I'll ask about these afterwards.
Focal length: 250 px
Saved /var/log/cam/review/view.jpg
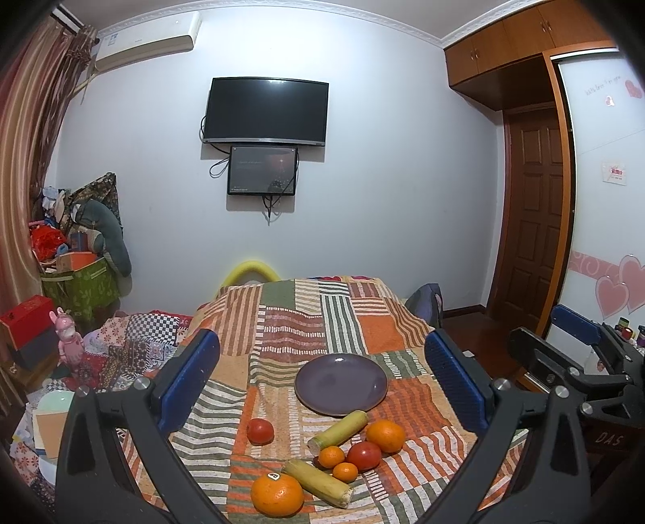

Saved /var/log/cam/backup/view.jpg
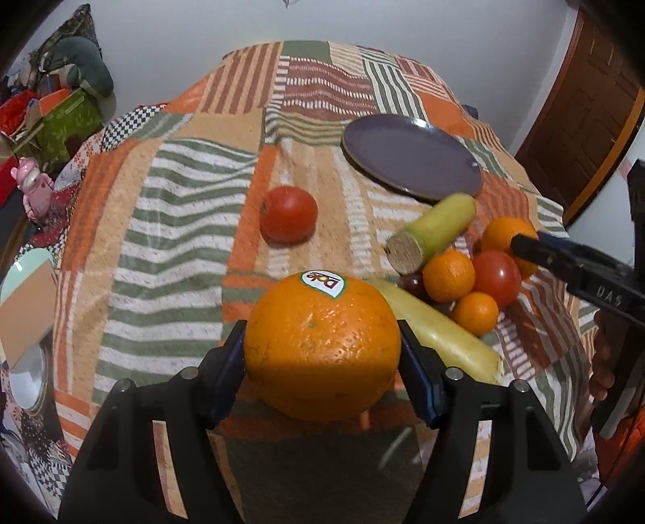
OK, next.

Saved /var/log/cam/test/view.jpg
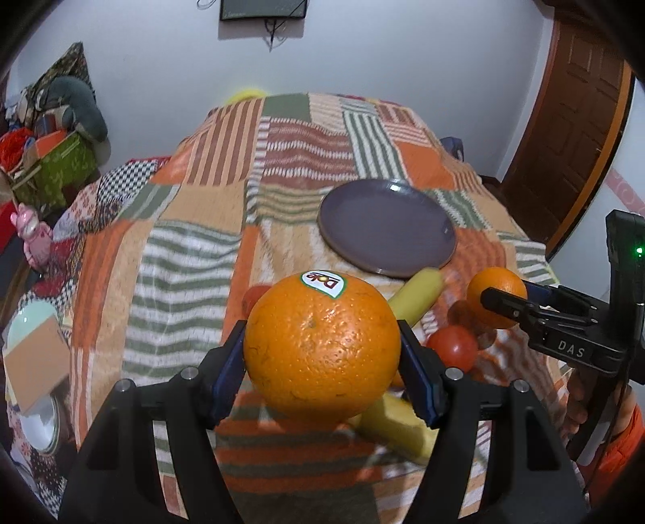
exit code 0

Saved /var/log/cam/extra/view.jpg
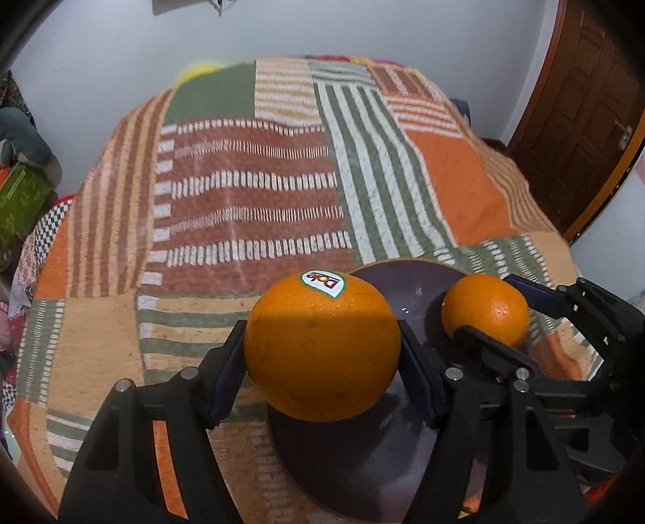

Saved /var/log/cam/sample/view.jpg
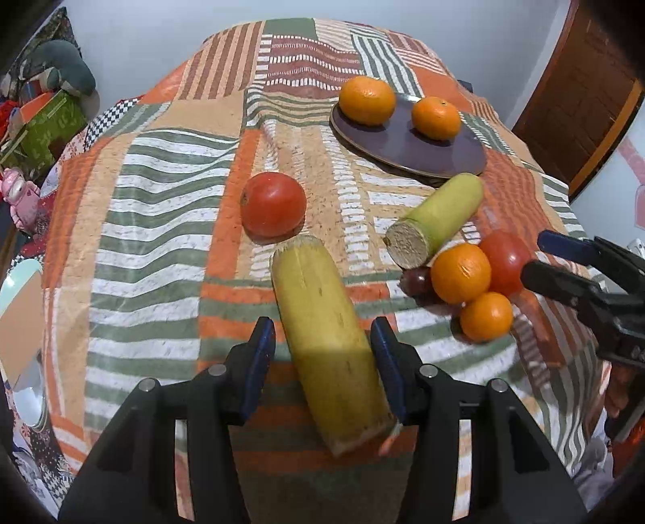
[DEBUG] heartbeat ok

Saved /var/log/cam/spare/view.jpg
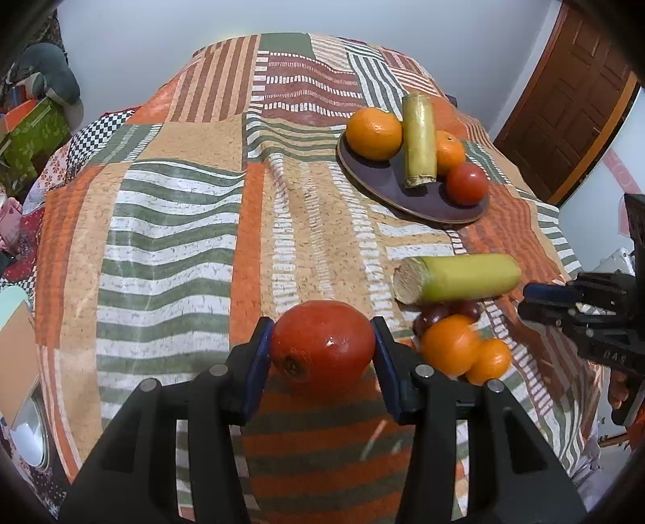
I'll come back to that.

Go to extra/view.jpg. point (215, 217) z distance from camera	0.20 metres
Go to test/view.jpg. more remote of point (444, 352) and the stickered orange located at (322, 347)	Point (444, 352)
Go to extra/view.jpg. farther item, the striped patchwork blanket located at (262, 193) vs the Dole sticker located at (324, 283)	The striped patchwork blanket
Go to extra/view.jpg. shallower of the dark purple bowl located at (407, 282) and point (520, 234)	The dark purple bowl located at (407, 282)
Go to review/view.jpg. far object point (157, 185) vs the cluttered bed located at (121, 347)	Point (157, 185)
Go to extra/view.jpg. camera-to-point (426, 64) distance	0.90 metres
